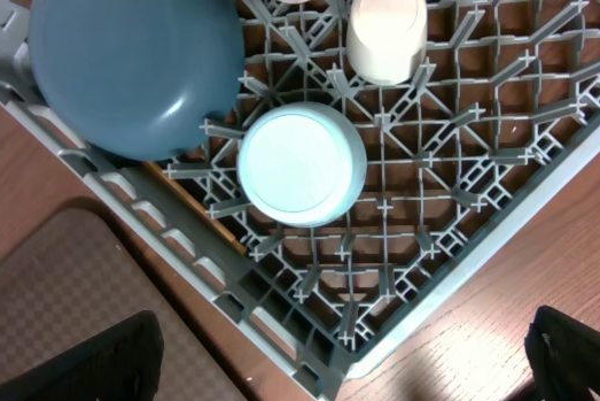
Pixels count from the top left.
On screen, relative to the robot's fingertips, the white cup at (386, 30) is higher.
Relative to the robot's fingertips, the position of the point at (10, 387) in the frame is lower.
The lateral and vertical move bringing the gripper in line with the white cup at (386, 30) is 1.4 in right and 2.9 in up.
